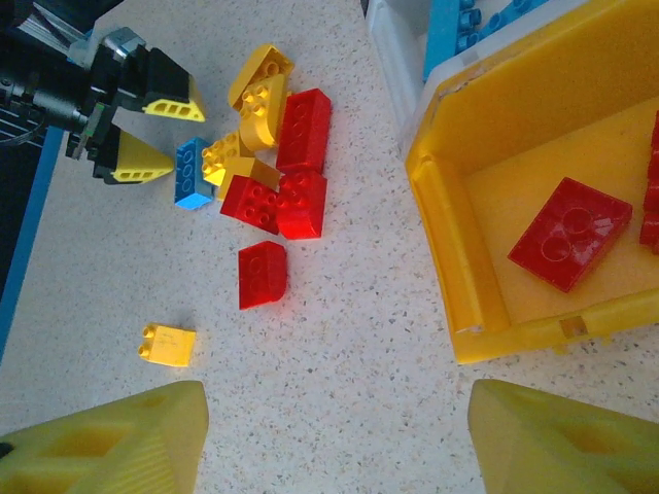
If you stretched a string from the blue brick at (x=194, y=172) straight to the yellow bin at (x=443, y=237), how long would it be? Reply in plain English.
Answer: About 26 centimeters apart.
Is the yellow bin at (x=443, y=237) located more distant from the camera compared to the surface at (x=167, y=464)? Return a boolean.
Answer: true
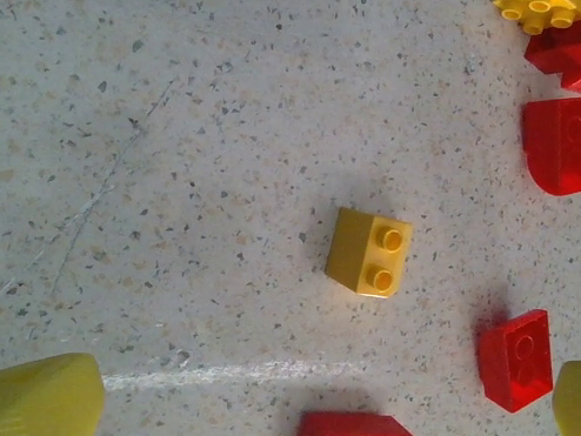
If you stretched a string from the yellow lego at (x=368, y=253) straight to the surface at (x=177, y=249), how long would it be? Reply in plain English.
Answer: About 7 centimeters apart.
